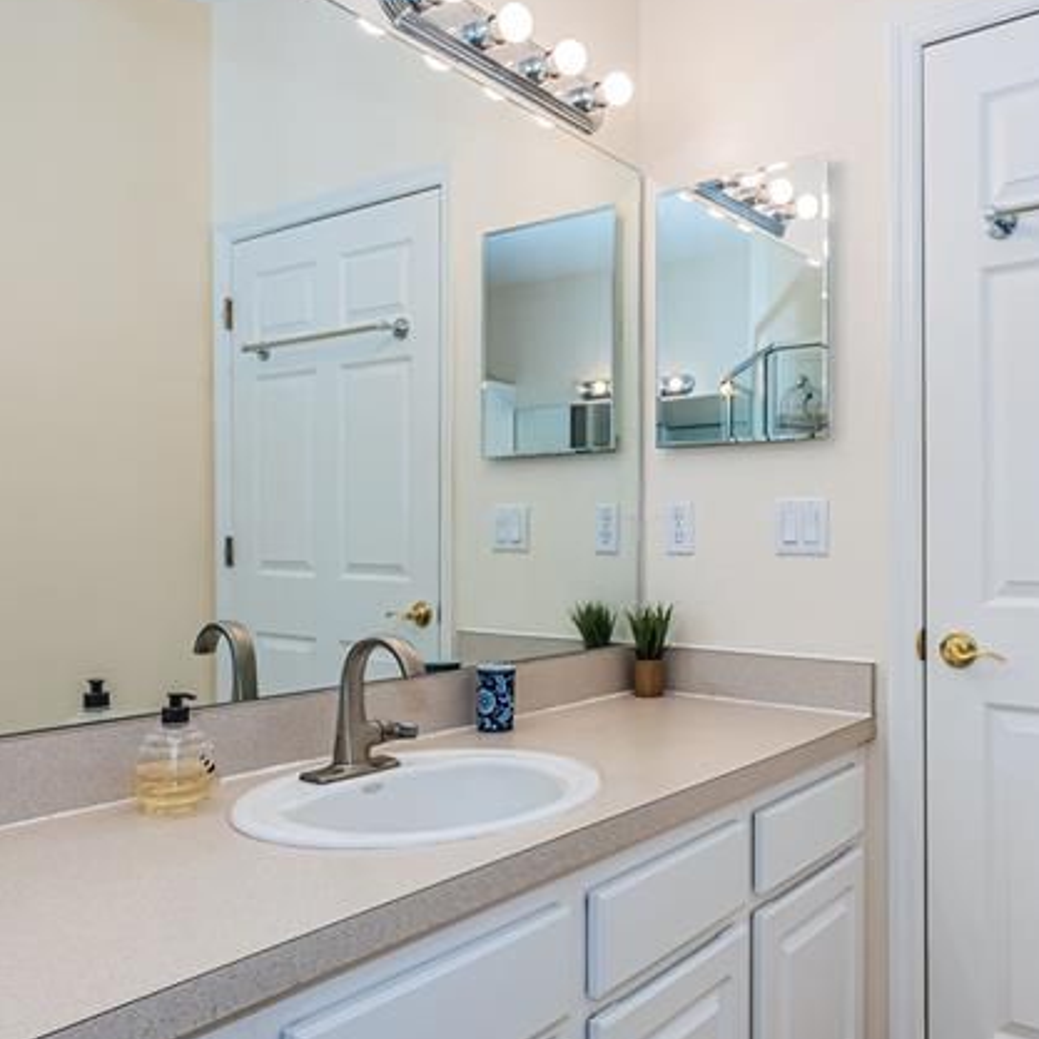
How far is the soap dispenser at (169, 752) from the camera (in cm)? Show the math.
Edges: (173, 691), (173, 814)
Actual size ≈ 15.3 cm
Apparent size = 814 − 691 = 123 px
Focal length ≈ 1030 px
Distance = focal length × actual size ÷ apparent size = 1030 × 15.3 ÷ 123 = 128.1 cm
